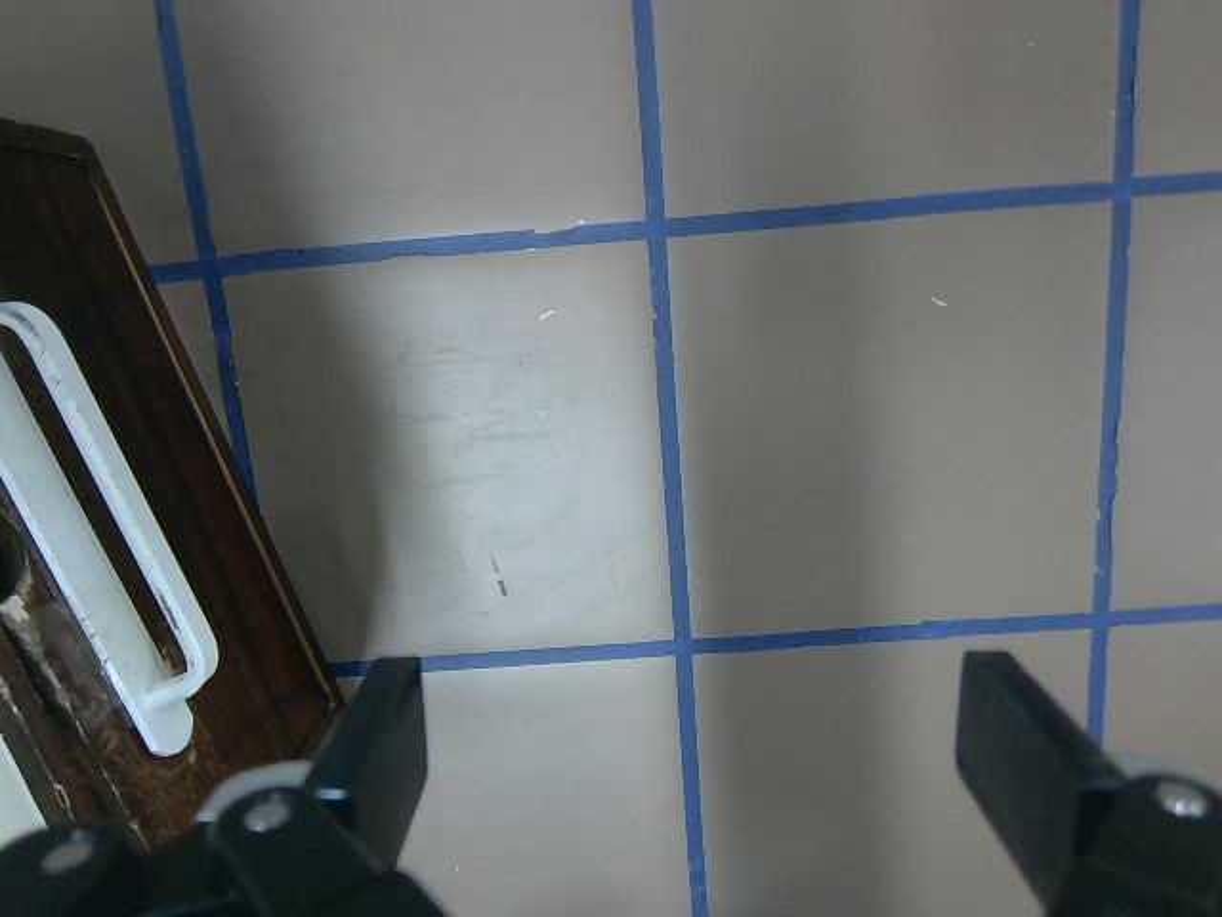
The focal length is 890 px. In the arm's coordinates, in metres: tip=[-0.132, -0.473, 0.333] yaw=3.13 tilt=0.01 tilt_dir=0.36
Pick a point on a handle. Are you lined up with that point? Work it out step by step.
Handle: at (155, 696)
Going straight down, the gripper lands at: (666, 399)
Gap right in the image: about -0.203 m
Gap up in the image: about -0.091 m
Image right, in the arm's axes = (cos(yaw), sin(yaw)) = (cos(3.13), sin(3.13)) = (-1.000, 0.012)
Image up, in the arm's axes = (-sin(yaw), cos(yaw)) = (-0.012, -1.000)
Move = gap right * image right + gap up * image up = -0.203 * (-1.000, 0.012) + (-0.091) * (-0.012, -1.000) = (0.204, 0.089) m
New position = tip + move = (-0.132, -0.473) + (0.204, 0.089) = (0.072, -0.384) m
Length of the move = sqrt(0.204^2 + 0.089^2) = 0.223 m
Lined up (within 0.02 m)? 0.223 >= 0.02, so no
